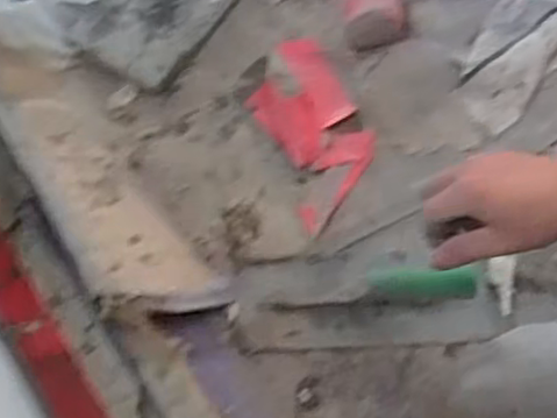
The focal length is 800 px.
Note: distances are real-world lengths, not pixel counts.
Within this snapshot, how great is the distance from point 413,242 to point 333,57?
0.239 metres

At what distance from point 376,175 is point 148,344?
0.308 meters

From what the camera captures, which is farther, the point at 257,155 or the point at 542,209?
the point at 257,155

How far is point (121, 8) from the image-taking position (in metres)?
0.970

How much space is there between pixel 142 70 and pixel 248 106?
135mm

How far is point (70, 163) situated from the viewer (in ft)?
2.838

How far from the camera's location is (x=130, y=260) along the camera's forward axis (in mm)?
791

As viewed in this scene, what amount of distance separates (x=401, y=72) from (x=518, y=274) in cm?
26.2

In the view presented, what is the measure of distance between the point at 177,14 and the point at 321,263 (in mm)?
356

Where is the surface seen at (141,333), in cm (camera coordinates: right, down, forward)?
(-12.6, 11.5, 74.4)

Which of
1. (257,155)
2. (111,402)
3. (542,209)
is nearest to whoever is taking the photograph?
(542,209)

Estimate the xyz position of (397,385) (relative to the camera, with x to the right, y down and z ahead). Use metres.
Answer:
(0.117, 0.174, 0.791)

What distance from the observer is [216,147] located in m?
0.890

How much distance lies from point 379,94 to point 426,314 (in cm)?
25.7

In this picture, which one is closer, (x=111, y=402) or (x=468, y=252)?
(x=468, y=252)

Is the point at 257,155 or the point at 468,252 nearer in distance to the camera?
the point at 468,252

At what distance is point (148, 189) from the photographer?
2.877 feet

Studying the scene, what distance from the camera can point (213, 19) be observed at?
0.970 meters

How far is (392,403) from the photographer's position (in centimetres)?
78.6

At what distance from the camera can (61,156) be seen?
866 mm

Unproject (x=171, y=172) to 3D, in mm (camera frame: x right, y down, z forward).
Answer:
(-116, -39, 883)

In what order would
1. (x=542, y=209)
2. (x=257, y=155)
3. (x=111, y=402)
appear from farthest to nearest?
1. (x=257, y=155)
2. (x=111, y=402)
3. (x=542, y=209)

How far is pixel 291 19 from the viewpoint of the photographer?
0.978 meters
